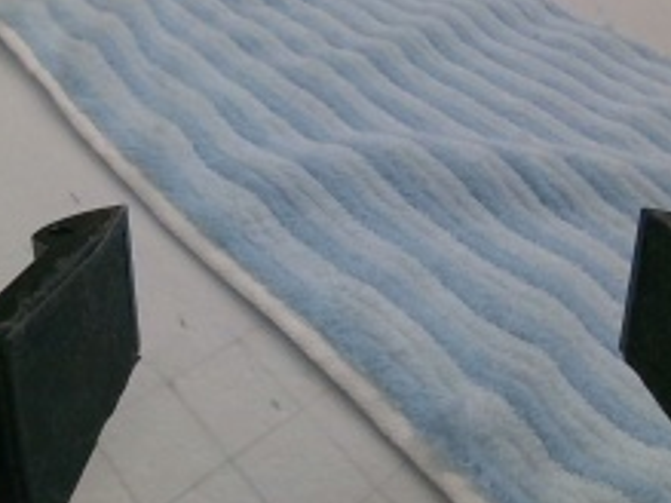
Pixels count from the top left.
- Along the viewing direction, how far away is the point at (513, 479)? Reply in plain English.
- It's about 5.7 inches away.
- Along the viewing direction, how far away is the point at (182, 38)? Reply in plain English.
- It's about 10.7 inches away.
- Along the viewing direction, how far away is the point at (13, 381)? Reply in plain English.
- It's about 2.6 inches away.
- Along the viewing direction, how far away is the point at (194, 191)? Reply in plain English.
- It's about 7.9 inches away.
